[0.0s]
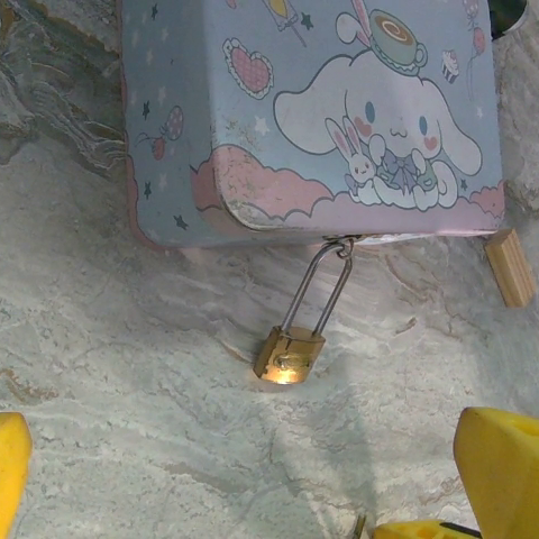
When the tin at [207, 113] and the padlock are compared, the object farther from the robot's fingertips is the padlock.
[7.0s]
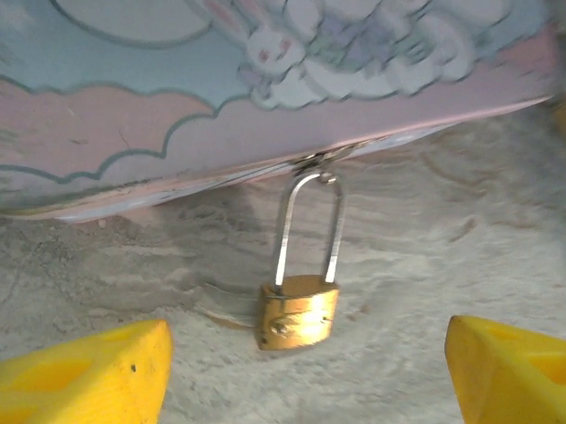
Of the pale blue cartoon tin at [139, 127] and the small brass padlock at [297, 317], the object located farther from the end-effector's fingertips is the pale blue cartoon tin.
